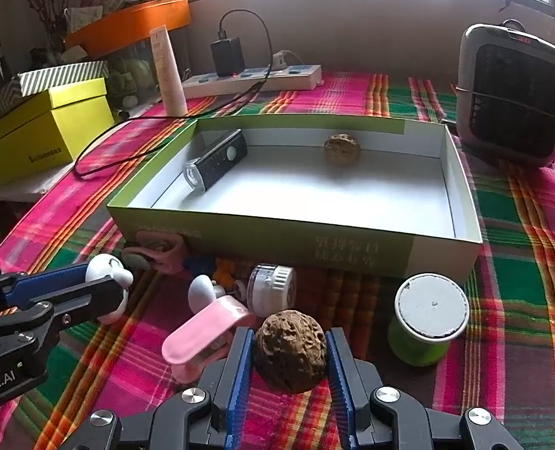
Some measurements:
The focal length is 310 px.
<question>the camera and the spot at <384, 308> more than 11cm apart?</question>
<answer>yep</answer>
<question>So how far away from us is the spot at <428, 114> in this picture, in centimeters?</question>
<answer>33.5cm, roughly.</answer>
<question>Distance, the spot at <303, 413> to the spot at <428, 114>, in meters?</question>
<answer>Roughly 0.358m.</answer>
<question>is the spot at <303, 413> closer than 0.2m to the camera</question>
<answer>yep</answer>
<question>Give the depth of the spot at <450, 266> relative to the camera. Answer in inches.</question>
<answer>Roughly 5.6in from the viewpoint.</answer>
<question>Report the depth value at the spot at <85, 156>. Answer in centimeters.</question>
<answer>That's 39.4cm.</answer>
